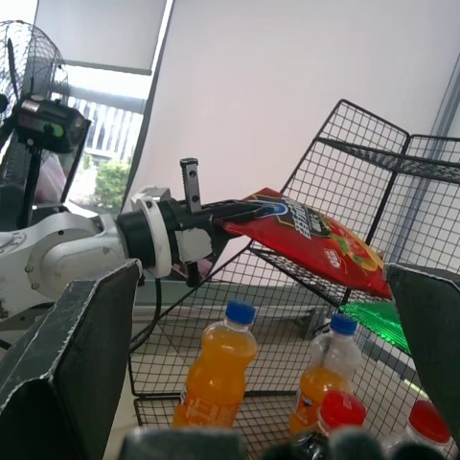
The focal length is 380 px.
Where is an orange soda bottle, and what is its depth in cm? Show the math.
Location: (212, 395)
Edge pixels: (196, 360), (244, 377)
Size in the image = √((244 - 196)² + (377 - 360)²) = 51 px
Real size ≈ 4.9 cm
Distance = focal length × real size / size in the image = 380 × 4.9 / 51 = 36.5 cm
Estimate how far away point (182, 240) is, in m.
0.293
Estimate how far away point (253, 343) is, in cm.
37.7
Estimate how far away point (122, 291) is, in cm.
9.0
